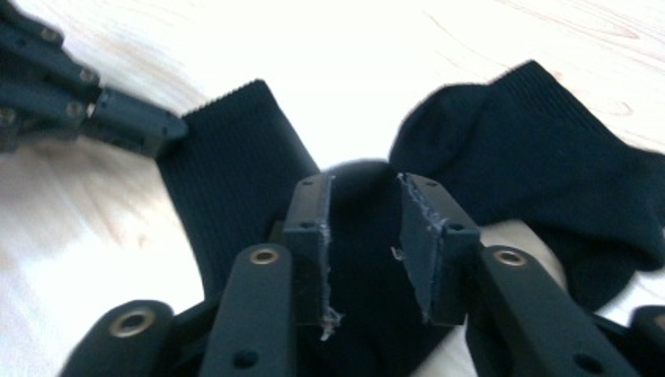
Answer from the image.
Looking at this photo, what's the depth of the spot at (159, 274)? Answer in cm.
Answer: 15.9 centimeters
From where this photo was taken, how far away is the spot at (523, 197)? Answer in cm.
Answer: 16.0 centimeters
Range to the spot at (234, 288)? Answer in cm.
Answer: 6.0 centimeters
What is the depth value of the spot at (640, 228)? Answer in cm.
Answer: 13.0 centimeters
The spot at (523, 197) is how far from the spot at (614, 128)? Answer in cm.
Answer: 8.1 centimeters
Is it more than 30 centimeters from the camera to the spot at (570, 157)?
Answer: no
